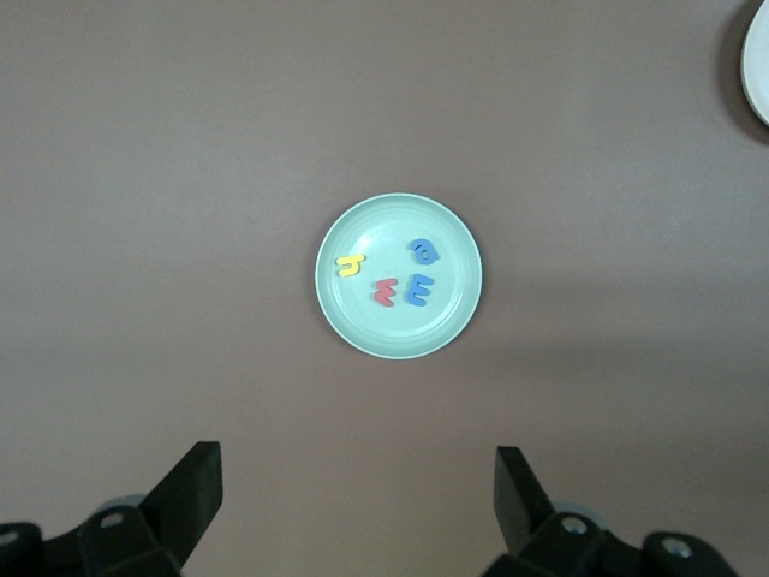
Can you tell whether the pale mint-green plastic plate at (380, 227) is broader than 40 centimetres? Answer: No.
